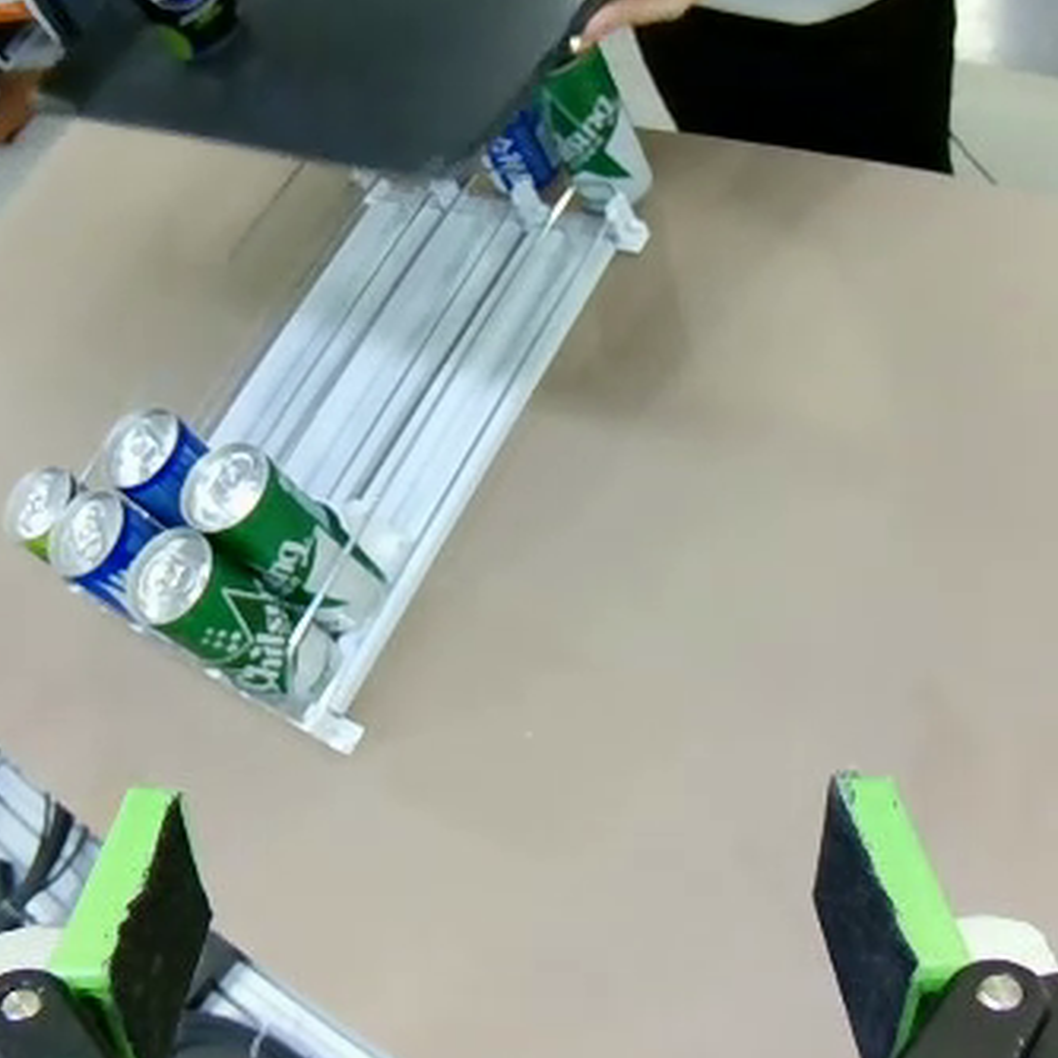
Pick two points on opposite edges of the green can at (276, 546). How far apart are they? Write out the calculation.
Real size ≈ 4.6 cm
Edges: (257, 571), (313, 502)
Size in the image = √((313 − 257)² + (571 − 502)²) = 89 px
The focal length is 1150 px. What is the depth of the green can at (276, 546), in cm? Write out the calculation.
Distance from the camera = focal length × real size / size in the image = 1150 × 4.6 / 89 = 59.4 cm
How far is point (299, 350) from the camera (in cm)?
79.9
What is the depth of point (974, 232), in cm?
64.9
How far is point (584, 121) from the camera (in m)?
0.699
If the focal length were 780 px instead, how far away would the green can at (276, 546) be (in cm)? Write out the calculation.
Distance from the camera = focal length × real size / size in the image = 780 × 4.6 / 89 = 40.3 cm
